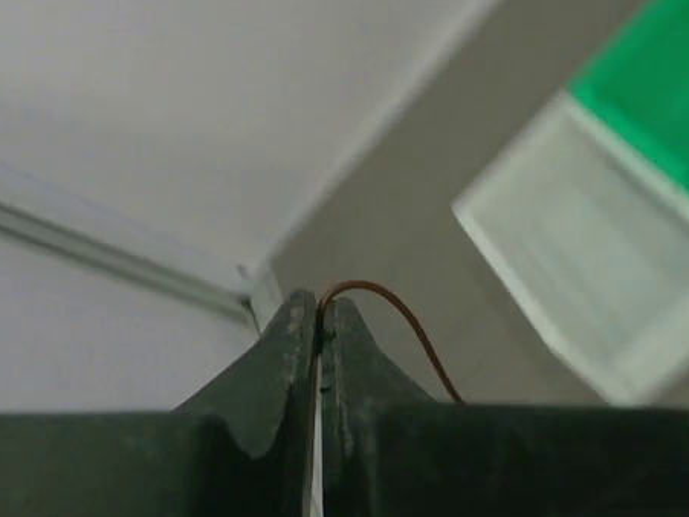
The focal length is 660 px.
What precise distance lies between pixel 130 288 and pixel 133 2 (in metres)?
0.319

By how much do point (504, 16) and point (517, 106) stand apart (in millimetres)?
117

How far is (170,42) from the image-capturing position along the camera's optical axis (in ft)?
2.065

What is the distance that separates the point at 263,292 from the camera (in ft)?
2.710

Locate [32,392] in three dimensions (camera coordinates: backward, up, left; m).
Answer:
(-0.562, -0.114, 0.267)

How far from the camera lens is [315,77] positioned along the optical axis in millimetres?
700

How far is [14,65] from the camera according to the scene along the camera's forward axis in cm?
59.8

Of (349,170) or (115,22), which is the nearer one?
(115,22)

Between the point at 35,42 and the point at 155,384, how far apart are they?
34.9 cm

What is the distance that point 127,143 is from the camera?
68.3cm

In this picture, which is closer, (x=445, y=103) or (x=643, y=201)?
(x=643, y=201)

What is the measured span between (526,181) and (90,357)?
0.435m

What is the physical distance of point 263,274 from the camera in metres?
0.827

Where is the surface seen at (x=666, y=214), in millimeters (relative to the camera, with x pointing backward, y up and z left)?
(-473, 31, -229)

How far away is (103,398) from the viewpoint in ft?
2.006

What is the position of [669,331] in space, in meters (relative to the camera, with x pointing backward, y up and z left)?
(-0.405, -0.043, -0.196)

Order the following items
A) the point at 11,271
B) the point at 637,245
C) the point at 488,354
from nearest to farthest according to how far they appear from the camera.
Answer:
the point at 637,245 < the point at 488,354 < the point at 11,271

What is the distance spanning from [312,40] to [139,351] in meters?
0.371

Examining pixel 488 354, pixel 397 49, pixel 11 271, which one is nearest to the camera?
pixel 488 354

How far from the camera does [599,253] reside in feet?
1.644

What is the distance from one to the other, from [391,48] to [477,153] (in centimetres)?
16.8

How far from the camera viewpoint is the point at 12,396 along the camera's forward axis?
546mm

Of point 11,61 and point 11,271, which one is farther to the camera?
point 11,271
